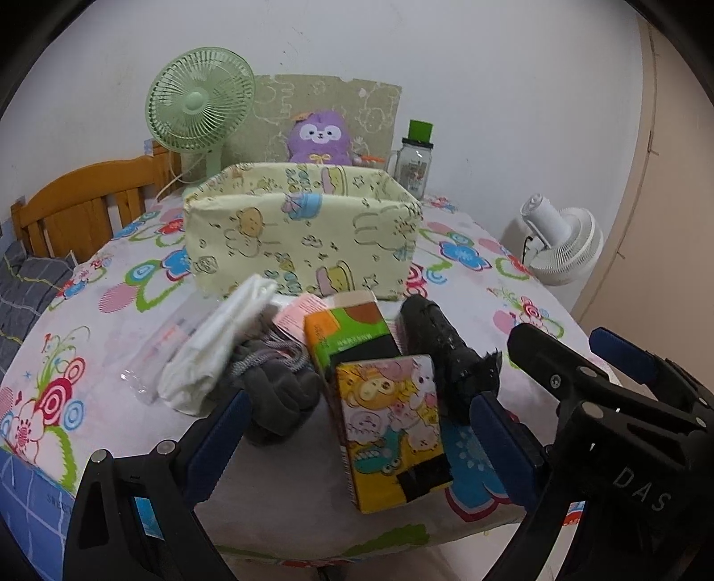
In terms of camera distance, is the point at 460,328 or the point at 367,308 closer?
the point at 367,308

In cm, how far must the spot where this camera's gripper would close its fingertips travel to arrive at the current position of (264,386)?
5.0

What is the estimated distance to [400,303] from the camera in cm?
26.4

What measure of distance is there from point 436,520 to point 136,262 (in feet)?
1.347

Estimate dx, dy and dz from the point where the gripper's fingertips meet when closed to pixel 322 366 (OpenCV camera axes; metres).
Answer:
(-0.021, -0.004, 0.025)

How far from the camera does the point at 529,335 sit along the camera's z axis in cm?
10.3

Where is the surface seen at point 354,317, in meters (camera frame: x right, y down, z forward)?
(-0.004, 0.003, 0.176)

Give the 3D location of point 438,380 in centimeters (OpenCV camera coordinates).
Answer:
(4.9, 4.1, 16.1)

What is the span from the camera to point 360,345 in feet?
0.541

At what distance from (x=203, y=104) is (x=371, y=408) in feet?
1.708

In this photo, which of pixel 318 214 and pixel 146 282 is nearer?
pixel 318 214

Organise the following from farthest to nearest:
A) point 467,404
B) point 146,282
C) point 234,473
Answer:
point 146,282
point 467,404
point 234,473

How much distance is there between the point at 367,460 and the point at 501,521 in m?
0.100

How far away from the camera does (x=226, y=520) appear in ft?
0.325

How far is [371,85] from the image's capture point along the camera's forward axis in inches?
19.87

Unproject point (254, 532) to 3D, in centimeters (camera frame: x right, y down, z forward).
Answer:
(-5.3, 11.1, 9.7)

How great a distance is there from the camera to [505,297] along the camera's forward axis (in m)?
0.302

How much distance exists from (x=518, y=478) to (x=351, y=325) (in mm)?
129

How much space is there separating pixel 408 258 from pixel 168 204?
53.2 centimetres

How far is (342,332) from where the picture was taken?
0.167m

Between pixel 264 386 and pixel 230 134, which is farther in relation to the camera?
pixel 230 134

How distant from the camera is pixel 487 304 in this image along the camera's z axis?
0.285 metres

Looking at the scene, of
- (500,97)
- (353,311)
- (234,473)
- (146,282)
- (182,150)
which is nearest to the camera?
(234,473)

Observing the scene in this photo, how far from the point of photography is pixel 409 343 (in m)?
0.199

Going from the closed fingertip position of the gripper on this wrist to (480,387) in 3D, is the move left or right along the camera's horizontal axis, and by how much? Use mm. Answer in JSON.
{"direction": "right", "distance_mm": 70}

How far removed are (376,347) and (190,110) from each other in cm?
49.6

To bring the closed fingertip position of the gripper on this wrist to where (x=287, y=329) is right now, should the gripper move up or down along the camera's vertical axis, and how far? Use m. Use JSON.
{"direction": "up", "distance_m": 0.023}
